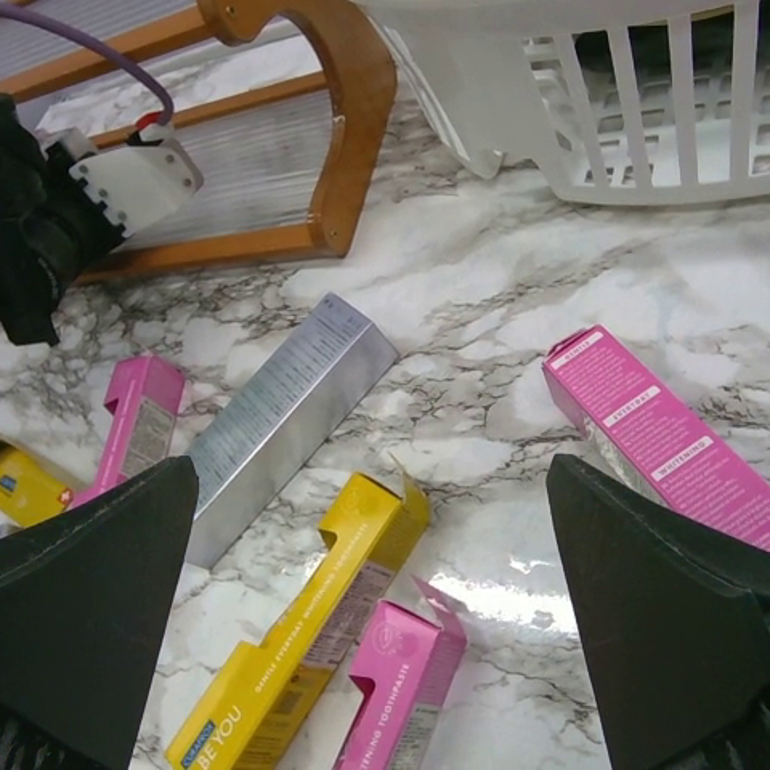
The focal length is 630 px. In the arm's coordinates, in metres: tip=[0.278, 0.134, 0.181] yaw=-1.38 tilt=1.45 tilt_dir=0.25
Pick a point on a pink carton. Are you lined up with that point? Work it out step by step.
Pink carton: at (409, 656)
Spot straight below the gripper: (538, 615)
Offset right in the image ~ -0.047 m
Offset up in the image ~ -0.018 m
Image right, in the arm's axes = (cos(yaw), sin(yaw)) = (cos(-1.38), sin(-1.38)) = (0.190, -0.982)
Image up, in the arm's axes = (-sin(yaw), cos(yaw)) = (0.982, 0.190)
Move = offset right * image right + offset up * image up = -0.047 * (0.190, -0.982) + (-0.018) * (0.982, 0.190) = (-0.027, 0.043) m
Goal = tip + move = (0.278, 0.134) + (-0.027, 0.043) = (0.251, 0.177) m
Distance to move = sqrt((-0.027)**2 + 0.043**2) = 0.051 m
Lined up (within 0.02 m)? 0.051 >= 0.02, so no
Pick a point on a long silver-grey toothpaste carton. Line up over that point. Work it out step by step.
Long silver-grey toothpaste carton: at (334, 356)
Spot straight below the gripper: (538, 615)
Offset right in the image ~ -0.084 m
Offset up in the image ~ 0.138 m
Image right, in the arm's axes = (cos(yaw), sin(yaw)) = (cos(-1.38), sin(-1.38)) = (0.190, -0.982)
Image up, in the arm's axes = (-sin(yaw), cos(yaw)) = (0.982, 0.190)
Move = offset right * image right + offset up * image up = -0.084 * (0.190, -0.982) + 0.138 * (0.982, 0.190) = (0.120, 0.109) m
Goal = tip + move = (0.278, 0.134) + (0.120, 0.109) = (0.398, 0.243) m
Distance to move = sqrt(0.120**2 + 0.109**2) = 0.162 m
Lined up to begin with (within 0.02 m)? 0.162 >= 0.02, so no
